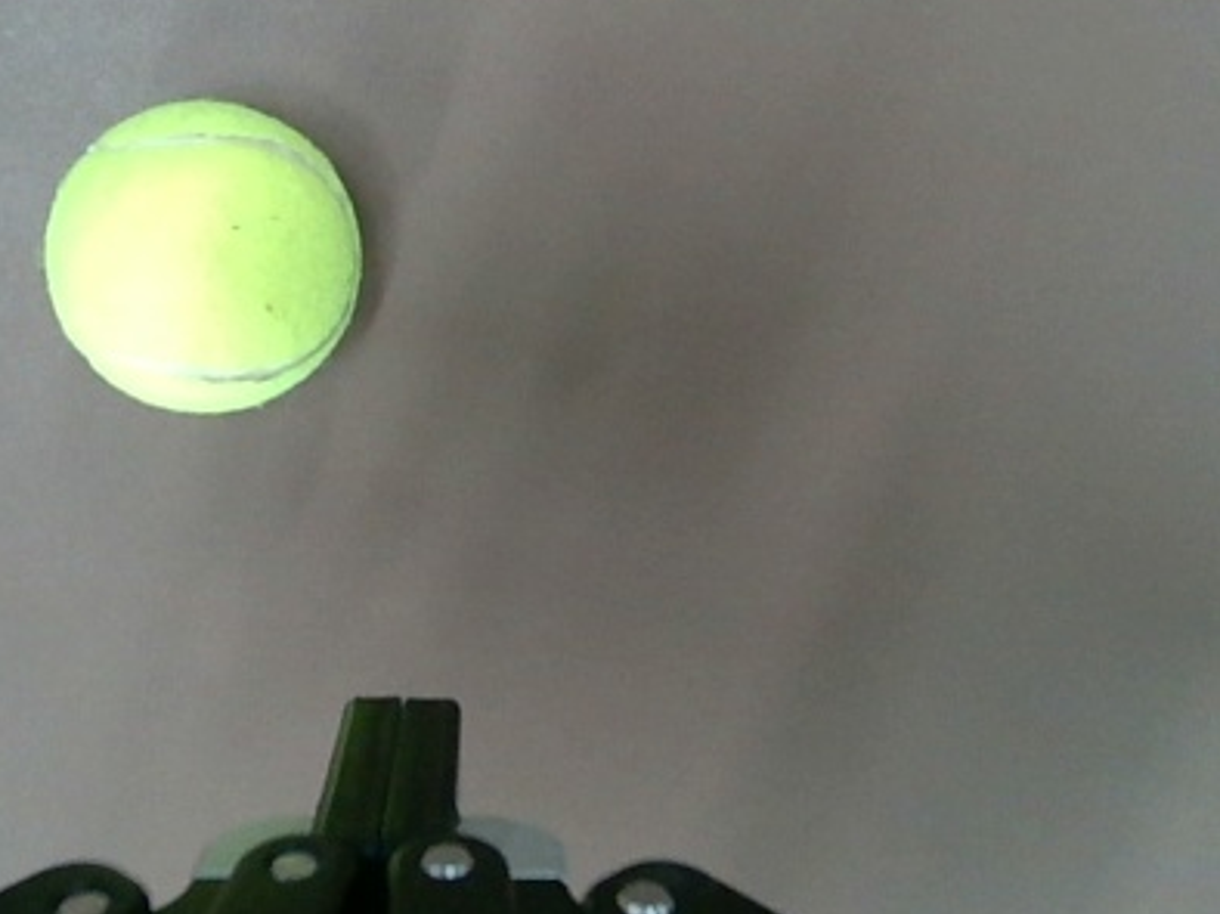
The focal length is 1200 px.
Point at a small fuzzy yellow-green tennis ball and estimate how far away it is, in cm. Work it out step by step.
Location: (199, 237)
Opposite edges: (92, 145), (314, 366)
Size in the image = √((314 - 92)² + (366 - 145)²) = 313 px
Real size ≈ 6.6 cm
Distance = focal length × real size / size in the image = 1200 × 6.6 / 313 = 25.3 cm
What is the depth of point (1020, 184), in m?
0.31
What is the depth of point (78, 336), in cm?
25.3
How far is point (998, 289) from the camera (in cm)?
31.7
